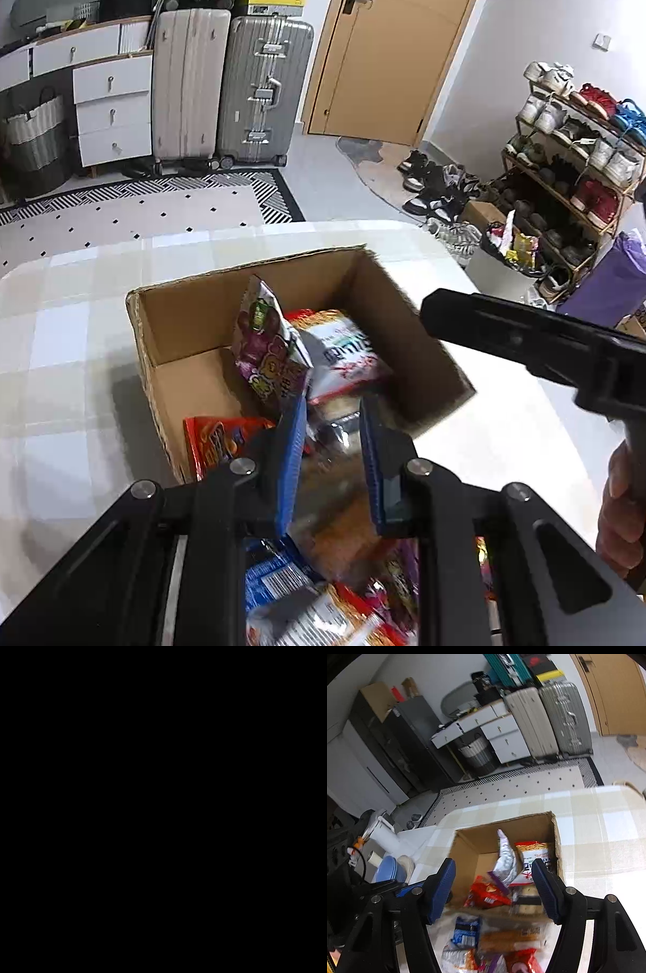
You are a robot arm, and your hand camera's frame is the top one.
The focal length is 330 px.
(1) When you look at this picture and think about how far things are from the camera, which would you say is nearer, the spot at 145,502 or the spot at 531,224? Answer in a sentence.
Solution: In the comparison between the spot at 145,502 and the spot at 531,224, the closer to the camera is the spot at 145,502.
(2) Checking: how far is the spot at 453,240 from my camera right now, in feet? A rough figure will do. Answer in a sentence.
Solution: Measured from the camera, the spot at 453,240 is 5 ft away.
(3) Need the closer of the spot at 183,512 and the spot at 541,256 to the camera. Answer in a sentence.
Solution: The nearer to the camera, of the spot at 183,512 and the spot at 541,256, is the spot at 183,512.
